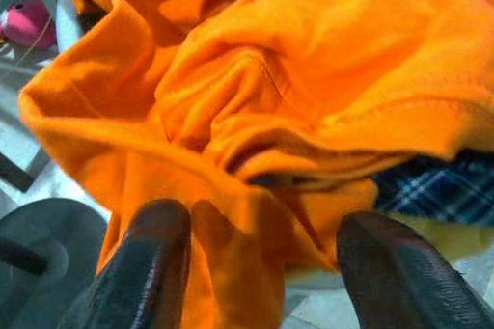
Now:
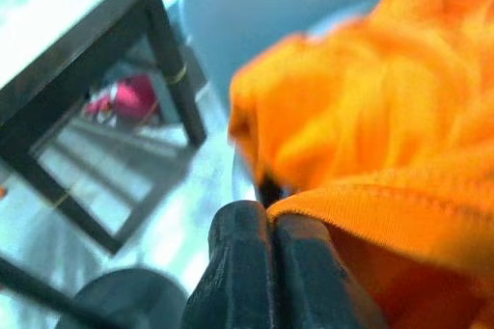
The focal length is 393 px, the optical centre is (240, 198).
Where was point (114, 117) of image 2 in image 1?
[10, 49]
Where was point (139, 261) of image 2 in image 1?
[54, 193]
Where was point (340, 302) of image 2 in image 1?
on the gripper
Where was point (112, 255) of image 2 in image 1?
[24, 191]
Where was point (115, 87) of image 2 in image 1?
[6, 14]
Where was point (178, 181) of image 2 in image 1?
hidden
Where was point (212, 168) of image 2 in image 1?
hidden
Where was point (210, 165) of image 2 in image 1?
hidden
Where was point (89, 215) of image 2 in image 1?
out of view
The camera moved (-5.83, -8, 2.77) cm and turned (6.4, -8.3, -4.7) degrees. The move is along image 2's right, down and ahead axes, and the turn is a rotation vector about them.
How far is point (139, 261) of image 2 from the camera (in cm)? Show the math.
In image 1: (54, 193)
Lens distortion: small
Without the rotation = (54, 193) rotated by (-6.4, 8.3, 4.7) degrees = (118, 224)
Disparity in y = 224 - 261 = -37 px
Pixels from centre = 224 - 198 = 26 px
Depth = (focal length * move down - pixels from centre * move ahead) / disparity = (393 * (-8) - 26 * 2.77) / (-37) = (-3144 - 72.02) / (-37) = -3216.02 / (-37) = 86.9 cm
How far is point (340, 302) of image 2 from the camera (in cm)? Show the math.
In image 1: it moves with the camera, so can't triangulate
Depth by eye: about 6.0 cm
